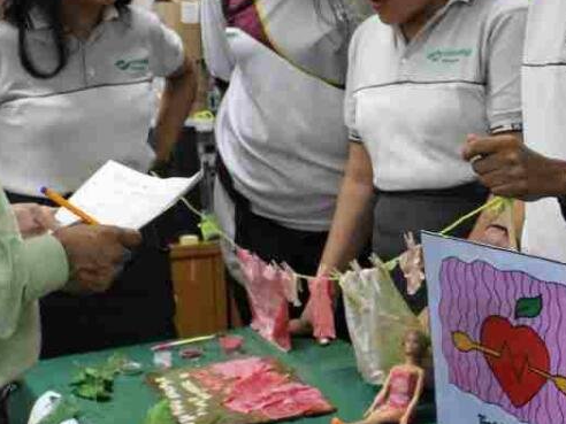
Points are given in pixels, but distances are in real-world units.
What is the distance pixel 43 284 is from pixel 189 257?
2.49m

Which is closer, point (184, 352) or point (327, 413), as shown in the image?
point (327, 413)

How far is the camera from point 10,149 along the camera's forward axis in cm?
234

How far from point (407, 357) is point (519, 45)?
61 centimetres

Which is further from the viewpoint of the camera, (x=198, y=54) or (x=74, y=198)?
(x=198, y=54)

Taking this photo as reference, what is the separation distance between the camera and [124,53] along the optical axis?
2429 mm

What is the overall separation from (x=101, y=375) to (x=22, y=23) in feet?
3.00

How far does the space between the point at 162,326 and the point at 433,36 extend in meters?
1.02

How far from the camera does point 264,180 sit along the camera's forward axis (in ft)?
7.67

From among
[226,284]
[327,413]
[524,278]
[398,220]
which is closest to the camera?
[524,278]

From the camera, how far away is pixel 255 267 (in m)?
1.99

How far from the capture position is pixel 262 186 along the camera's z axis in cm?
234

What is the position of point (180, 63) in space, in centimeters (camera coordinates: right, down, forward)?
(-27, -40, 276)

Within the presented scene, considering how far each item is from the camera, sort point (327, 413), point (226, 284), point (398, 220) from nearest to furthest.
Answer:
1. point (327, 413)
2. point (398, 220)
3. point (226, 284)

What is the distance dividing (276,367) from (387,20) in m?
0.68

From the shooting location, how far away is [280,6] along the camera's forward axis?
2.28 meters

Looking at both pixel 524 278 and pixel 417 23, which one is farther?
pixel 417 23

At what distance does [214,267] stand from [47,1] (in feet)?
5.58

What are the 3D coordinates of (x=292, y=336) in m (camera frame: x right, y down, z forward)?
(0.02, 0.24, 1.98)

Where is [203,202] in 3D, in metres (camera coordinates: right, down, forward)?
(-0.29, -0.03, 3.85)

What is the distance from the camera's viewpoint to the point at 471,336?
1.32 meters

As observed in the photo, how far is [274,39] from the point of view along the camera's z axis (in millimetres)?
2272

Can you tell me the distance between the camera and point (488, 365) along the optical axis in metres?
1.30
